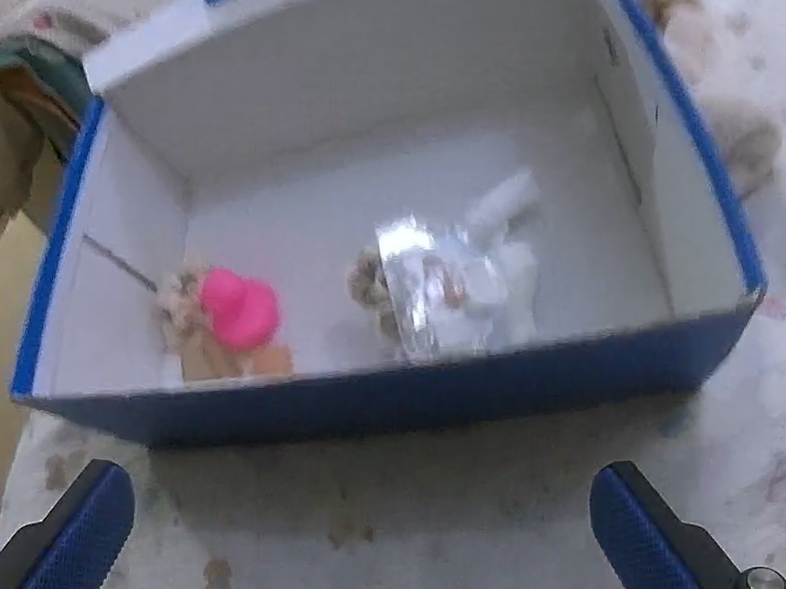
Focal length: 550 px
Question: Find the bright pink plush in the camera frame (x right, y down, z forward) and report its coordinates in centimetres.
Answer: -7.5, -0.1, 33.2

